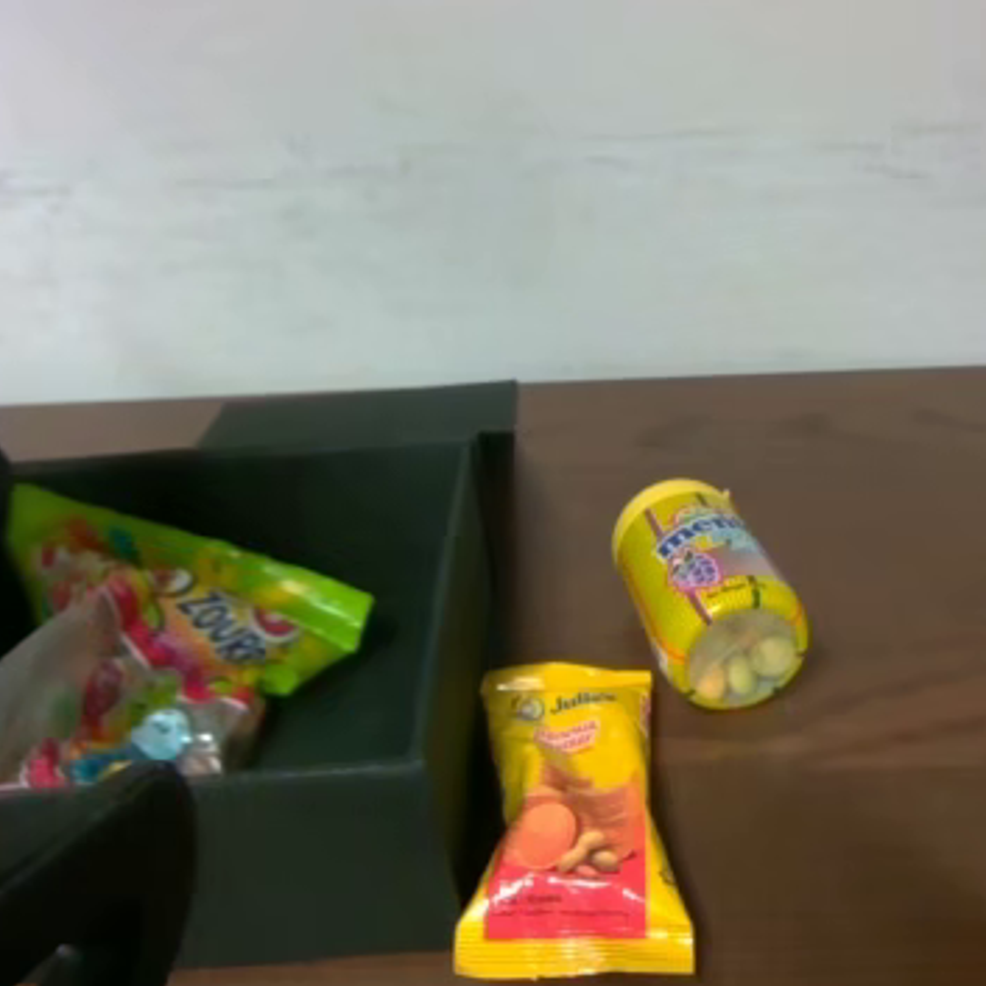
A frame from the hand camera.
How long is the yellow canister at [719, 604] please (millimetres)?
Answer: That's around 95mm.
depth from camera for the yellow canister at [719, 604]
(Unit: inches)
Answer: It's roughly 12.3in from the lens.
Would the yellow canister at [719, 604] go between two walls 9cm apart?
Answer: Yes
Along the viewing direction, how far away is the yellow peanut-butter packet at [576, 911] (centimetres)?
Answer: About 24.9cm from the camera.
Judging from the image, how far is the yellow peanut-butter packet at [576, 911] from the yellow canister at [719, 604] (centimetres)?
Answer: They're about 11.0cm apart.
